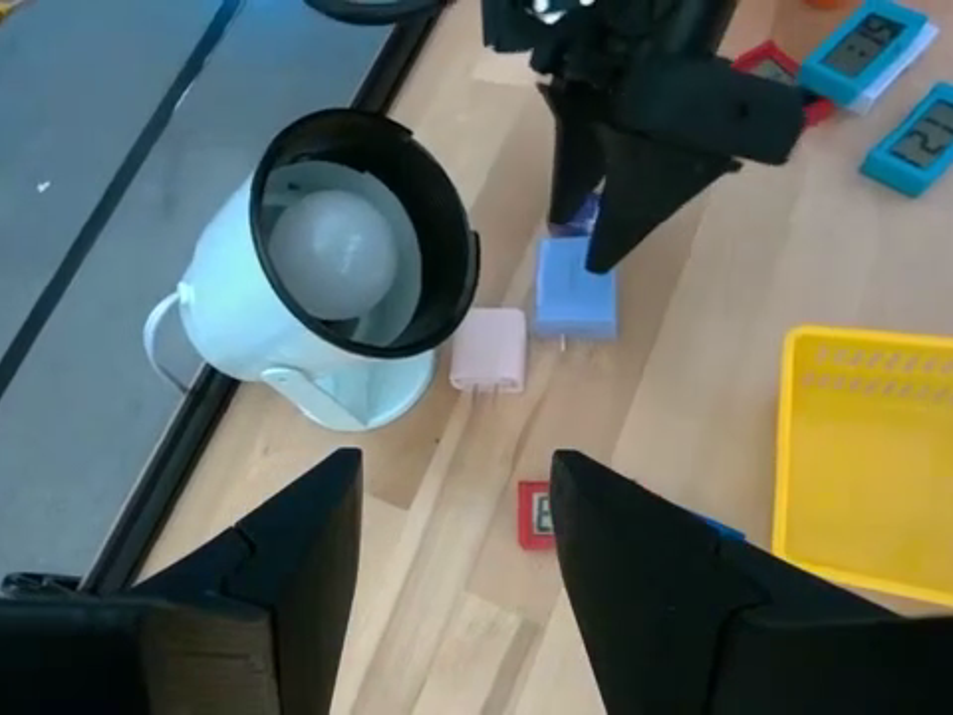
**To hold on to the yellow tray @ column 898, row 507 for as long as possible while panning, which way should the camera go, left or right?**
right

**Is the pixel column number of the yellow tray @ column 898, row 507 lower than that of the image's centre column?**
no

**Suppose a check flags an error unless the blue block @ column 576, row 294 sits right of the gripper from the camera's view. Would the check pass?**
yes

